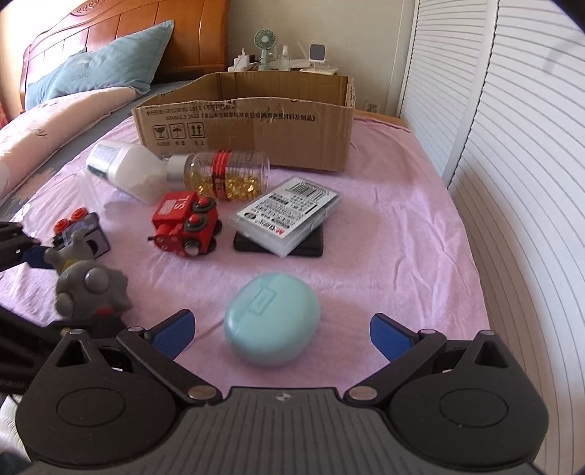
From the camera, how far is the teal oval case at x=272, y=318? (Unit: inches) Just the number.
5.6

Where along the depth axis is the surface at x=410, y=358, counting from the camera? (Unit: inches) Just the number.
2.7

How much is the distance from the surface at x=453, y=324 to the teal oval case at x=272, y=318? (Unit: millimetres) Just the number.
124

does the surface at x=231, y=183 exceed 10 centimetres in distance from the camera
Yes

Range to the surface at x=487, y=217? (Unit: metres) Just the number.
0.418

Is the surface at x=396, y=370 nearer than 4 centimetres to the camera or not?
No

